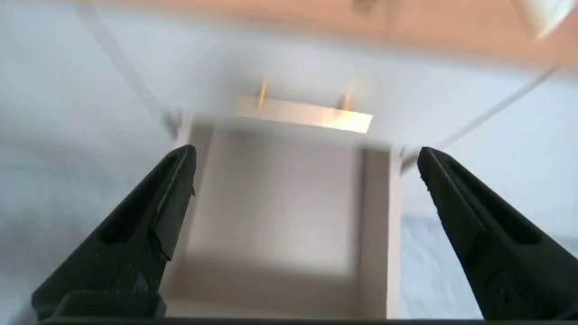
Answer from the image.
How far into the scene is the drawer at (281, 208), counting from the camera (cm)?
It's 56.8 cm away.
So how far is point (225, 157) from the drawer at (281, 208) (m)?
Looks like 0.147 m.
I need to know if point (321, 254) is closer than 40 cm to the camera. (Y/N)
N.
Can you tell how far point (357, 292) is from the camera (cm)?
About 53.3 cm.
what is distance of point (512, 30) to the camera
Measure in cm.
Depth: 21.5 cm.
